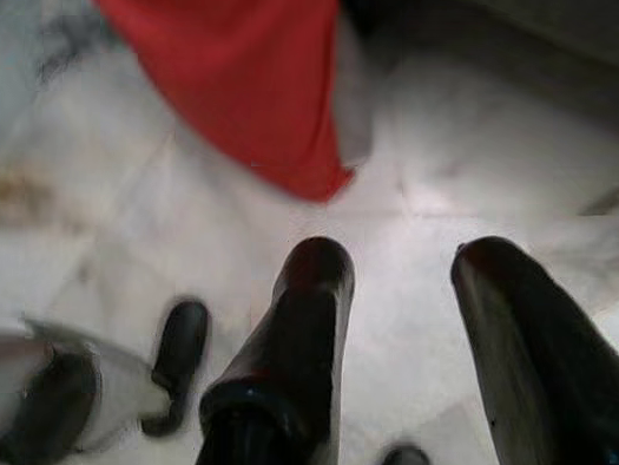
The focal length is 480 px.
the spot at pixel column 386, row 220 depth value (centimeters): 65.4
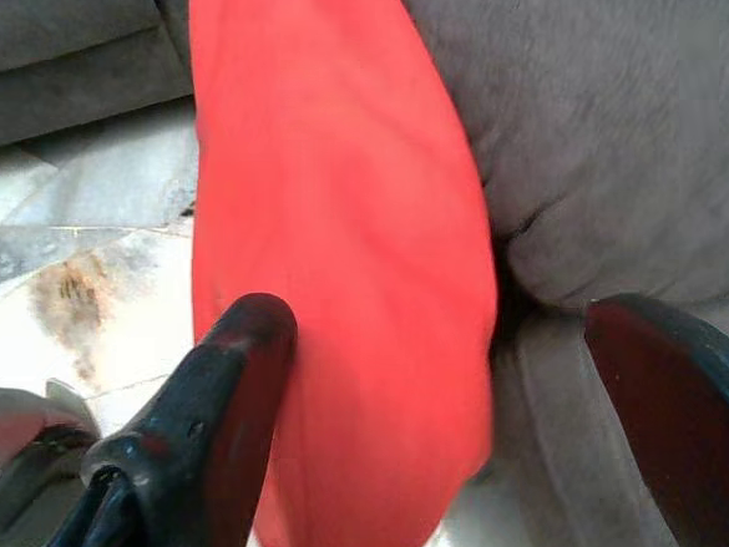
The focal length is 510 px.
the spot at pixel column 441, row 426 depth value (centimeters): 11.1
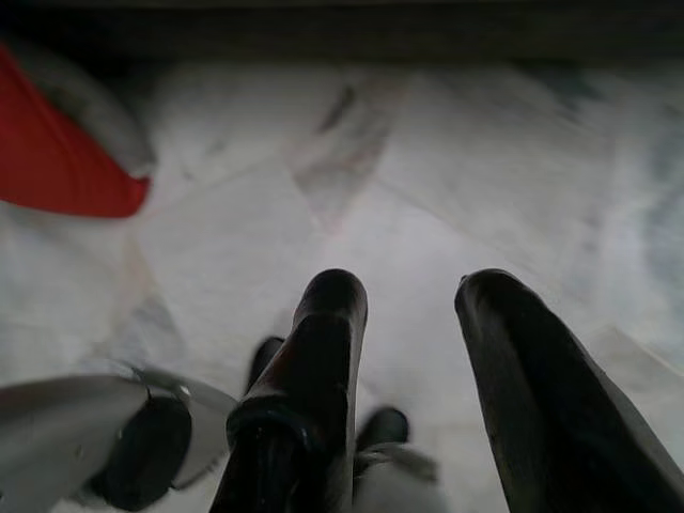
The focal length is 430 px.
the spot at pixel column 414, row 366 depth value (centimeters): 63.6
